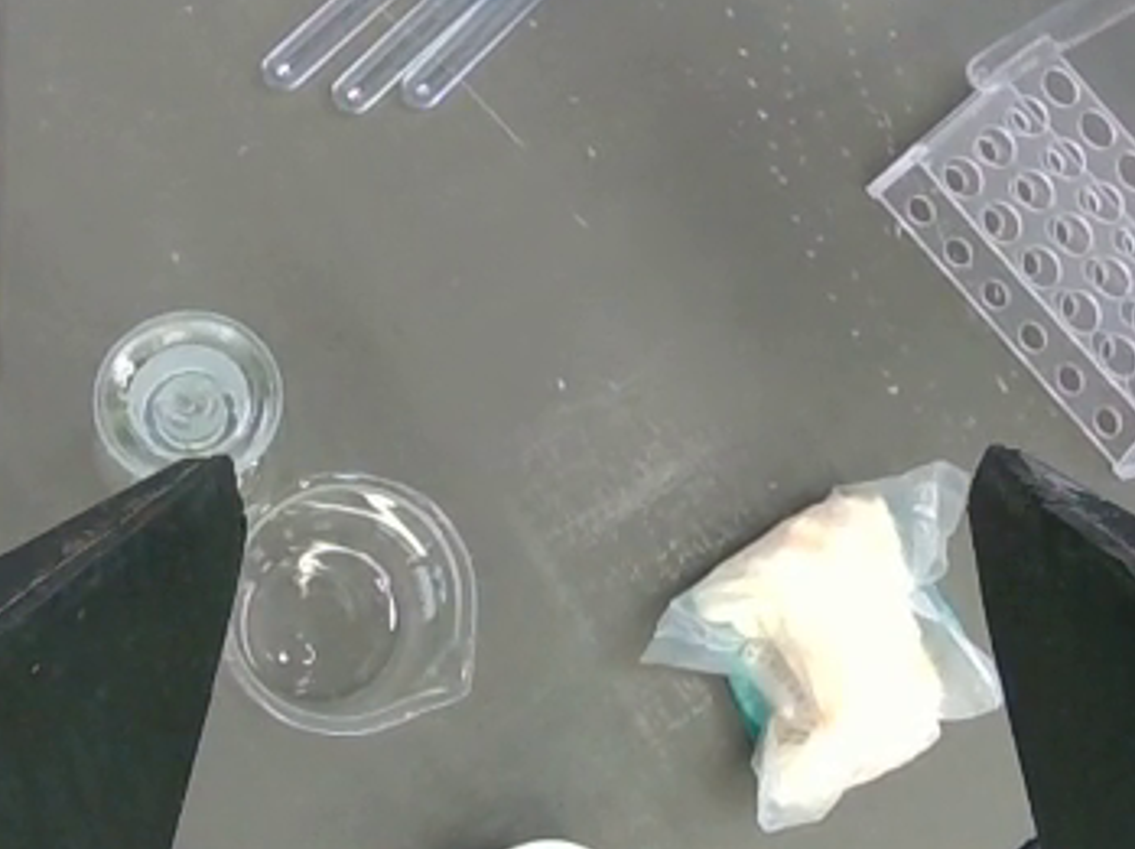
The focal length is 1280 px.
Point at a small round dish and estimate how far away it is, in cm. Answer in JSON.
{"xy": [356, 596], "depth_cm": 34.9}
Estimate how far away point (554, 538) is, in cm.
37.0
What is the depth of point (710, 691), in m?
0.369
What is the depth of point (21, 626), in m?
0.095
